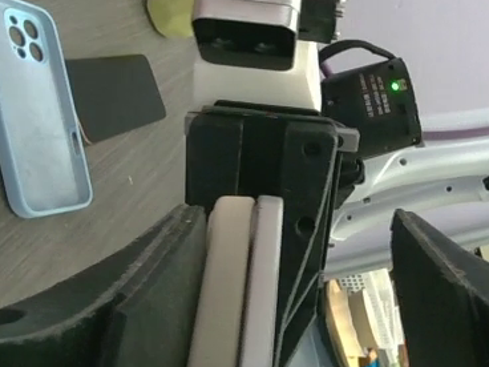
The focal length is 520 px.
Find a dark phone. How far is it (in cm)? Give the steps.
Location: (116, 95)
Endpoints: (104, 58), (127, 130)
Span in the image = √((127 − 104)² + (130 − 58)²) = 76 px
Actual span ≈ 7.4 cm
Depth = focal length × actual span / span in the image = 520 × 7.4 / 76 = 50.6 cm
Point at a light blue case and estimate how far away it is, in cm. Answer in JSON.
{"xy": [27, 113], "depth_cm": 38.7}
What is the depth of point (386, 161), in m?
0.386
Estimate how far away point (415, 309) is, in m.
0.114
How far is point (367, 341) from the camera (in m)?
1.000
